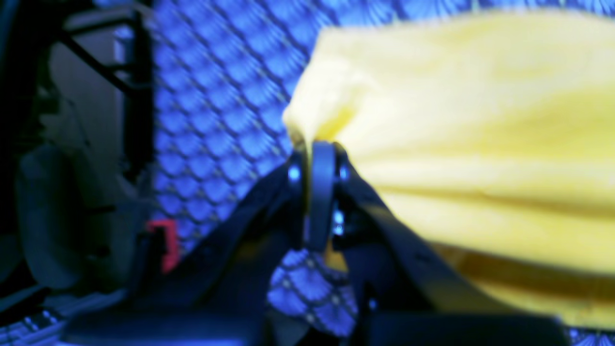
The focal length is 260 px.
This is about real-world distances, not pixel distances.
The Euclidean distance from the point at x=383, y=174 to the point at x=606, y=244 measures 4 inches.
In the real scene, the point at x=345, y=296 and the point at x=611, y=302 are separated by 5 inches, point to point.
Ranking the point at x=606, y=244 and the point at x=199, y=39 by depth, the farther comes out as the point at x=199, y=39.
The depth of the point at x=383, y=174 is 6 inches.
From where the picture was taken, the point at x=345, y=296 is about 7 inches away.
